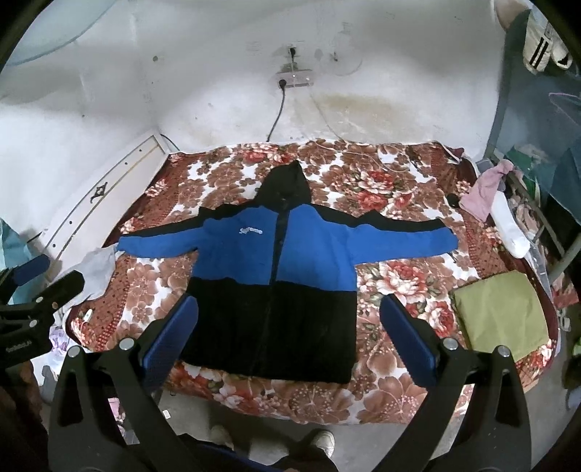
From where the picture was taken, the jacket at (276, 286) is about 658 mm away.
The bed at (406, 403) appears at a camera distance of 378 mm.
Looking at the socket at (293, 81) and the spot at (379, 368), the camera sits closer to the spot at (379, 368).
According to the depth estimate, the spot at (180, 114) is 1134 mm from the camera.
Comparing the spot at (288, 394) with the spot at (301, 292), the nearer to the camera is the spot at (288, 394).
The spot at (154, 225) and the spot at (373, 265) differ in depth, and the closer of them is the spot at (373, 265).
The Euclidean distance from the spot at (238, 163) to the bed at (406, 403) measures 1256 mm.
